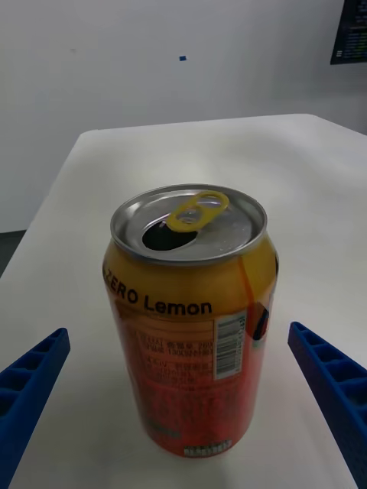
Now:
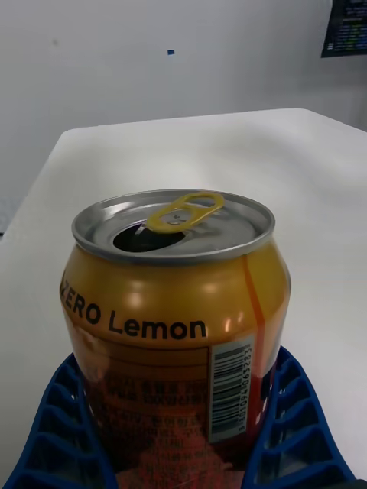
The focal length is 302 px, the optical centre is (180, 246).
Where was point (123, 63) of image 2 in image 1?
[136, 69]
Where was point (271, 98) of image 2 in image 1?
[281, 104]
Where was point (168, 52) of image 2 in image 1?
[180, 59]
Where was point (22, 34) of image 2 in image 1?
[41, 41]
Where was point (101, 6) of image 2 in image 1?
[117, 14]
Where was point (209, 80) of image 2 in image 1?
[220, 85]
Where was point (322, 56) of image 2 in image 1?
[331, 63]
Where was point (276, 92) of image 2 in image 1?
[285, 98]
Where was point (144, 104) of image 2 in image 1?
[155, 108]
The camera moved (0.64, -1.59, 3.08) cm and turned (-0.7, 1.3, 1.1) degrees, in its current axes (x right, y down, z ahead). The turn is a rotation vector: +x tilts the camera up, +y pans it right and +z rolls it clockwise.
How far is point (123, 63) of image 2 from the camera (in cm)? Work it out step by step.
Match in image 1: (136, 69)
Lens distortion: small
Without the rotation = (136, 69) rotated by (0.7, -1.3, -1.1) degrees = (125, 64)
Shift in x = 125 - 123 = 2 px, too small to triangulate
Estimated depth ≈ 139.0 cm
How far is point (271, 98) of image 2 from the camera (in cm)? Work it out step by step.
Match in image 1: (281, 104)
Lens distortion: small
Without the rotation = (281, 104) rotated by (0.7, -1.3, -1.1) degrees = (271, 99)
Shift in y = 99 - 98 = 1 px, too small to triangulate
Estimated depth ≈ 163.0 cm
